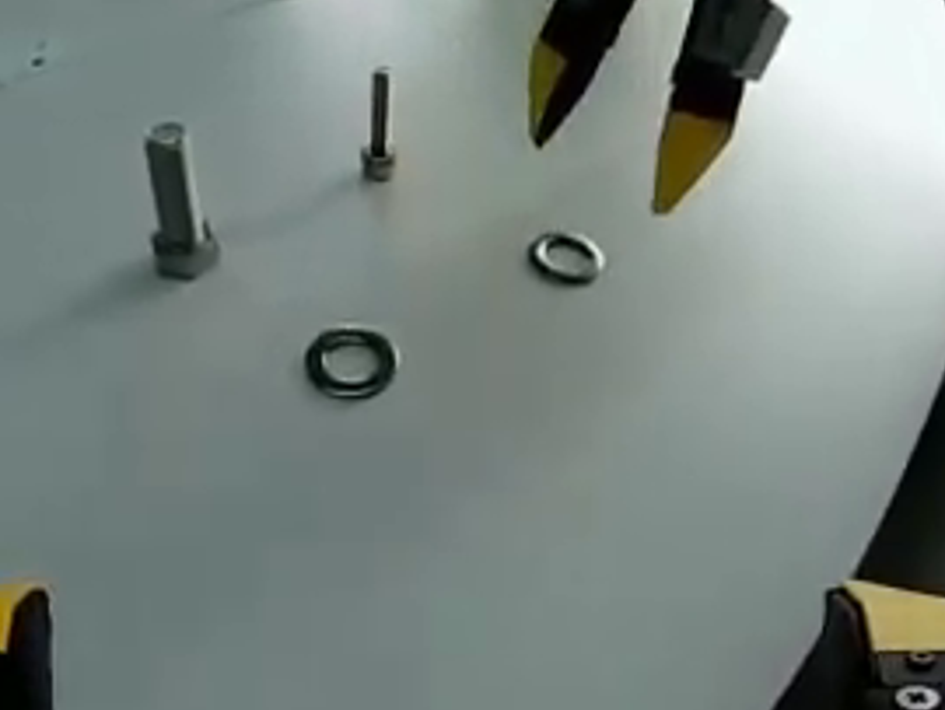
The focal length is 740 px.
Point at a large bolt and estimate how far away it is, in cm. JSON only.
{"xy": [183, 243], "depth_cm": 31.9}
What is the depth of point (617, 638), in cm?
20.6
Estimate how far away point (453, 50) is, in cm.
53.2
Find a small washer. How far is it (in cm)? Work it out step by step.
Location: (330, 341)
Opposite edges: (306, 363), (397, 363)
Apparent span = 397 - 306 = 91 px
Physical span ≈ 3.6 cm
Distance = focal length · physical span / apparent span = 740 · 3.6 / 91 = 29.3 cm
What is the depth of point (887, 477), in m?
0.252
